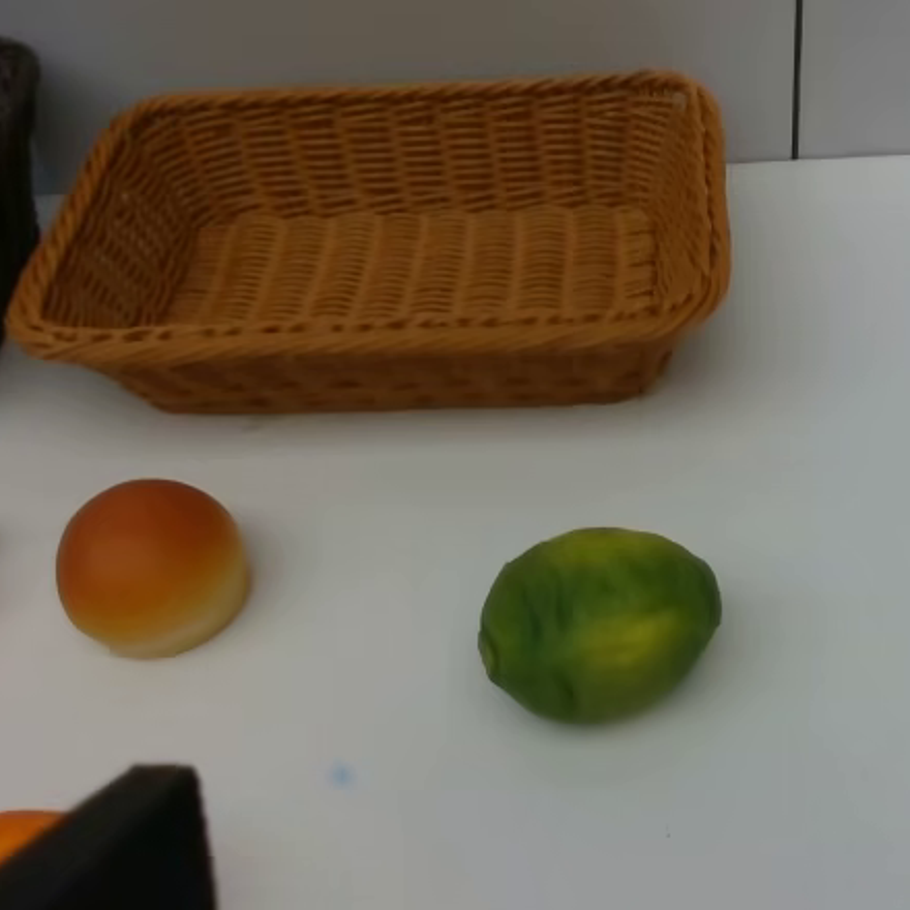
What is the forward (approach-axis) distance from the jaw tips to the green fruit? about 0.254 m
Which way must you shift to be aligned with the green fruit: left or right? left
